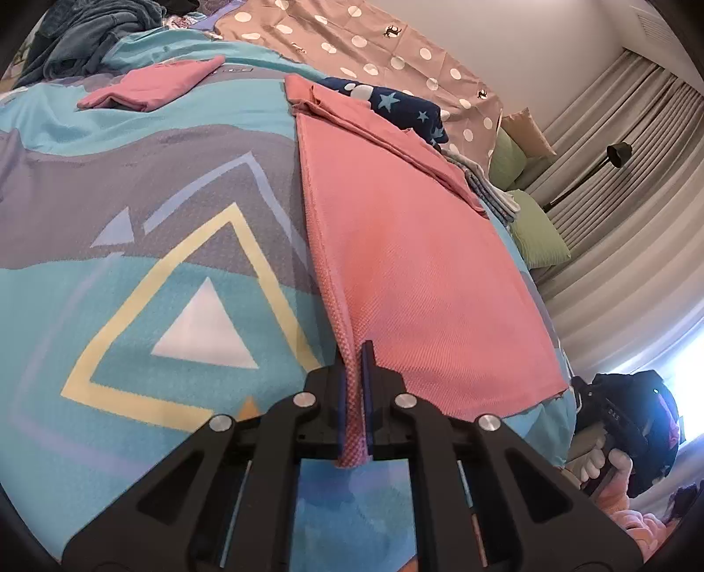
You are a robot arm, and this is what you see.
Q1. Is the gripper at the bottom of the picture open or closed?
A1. It is nearly closed, with its jaws pinching the edge of some fabric.

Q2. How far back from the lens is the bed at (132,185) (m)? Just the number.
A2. 0.135

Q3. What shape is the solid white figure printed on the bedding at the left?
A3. It is a triangle.

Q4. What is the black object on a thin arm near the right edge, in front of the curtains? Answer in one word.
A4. Lamp

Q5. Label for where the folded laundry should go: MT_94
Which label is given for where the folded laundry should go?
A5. MT_94

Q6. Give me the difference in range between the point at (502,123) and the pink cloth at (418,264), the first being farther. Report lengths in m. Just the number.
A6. 1.055

